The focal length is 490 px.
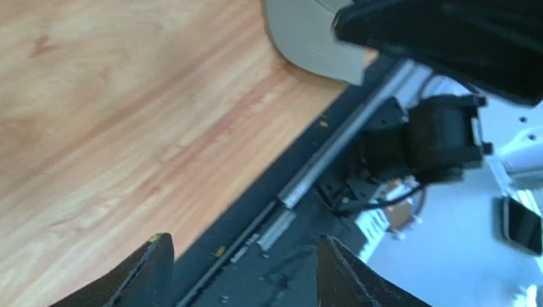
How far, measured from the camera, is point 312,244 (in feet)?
1.706

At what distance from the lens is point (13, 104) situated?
13.83 inches

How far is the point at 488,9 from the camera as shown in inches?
6.68

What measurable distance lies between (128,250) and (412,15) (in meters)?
0.299

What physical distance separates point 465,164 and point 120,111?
337 millimetres

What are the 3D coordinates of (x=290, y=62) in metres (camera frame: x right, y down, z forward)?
(0.020, -0.100, 0.555)

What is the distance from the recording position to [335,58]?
56.4 centimetres

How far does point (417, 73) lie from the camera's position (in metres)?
0.722

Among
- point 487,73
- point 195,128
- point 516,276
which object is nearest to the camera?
point 487,73

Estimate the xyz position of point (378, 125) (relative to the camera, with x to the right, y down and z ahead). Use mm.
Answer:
(133, -34, 623)

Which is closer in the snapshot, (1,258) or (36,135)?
(1,258)

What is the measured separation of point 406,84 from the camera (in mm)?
695

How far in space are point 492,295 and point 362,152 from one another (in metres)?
0.362

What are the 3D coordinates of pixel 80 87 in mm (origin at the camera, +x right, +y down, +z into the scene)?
(-153, -52, 388)

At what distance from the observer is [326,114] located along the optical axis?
58.1 centimetres

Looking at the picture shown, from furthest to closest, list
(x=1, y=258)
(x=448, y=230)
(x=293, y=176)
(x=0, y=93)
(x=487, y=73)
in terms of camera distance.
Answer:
1. (x=448, y=230)
2. (x=293, y=176)
3. (x=0, y=93)
4. (x=1, y=258)
5. (x=487, y=73)

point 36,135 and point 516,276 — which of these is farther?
point 516,276

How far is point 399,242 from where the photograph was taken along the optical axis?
2.041 ft

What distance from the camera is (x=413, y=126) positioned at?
20.62 inches

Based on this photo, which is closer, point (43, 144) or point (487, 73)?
point (487, 73)

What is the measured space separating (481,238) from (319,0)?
457 mm

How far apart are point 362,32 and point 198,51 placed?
31.5 centimetres

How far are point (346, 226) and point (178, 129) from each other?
233 mm
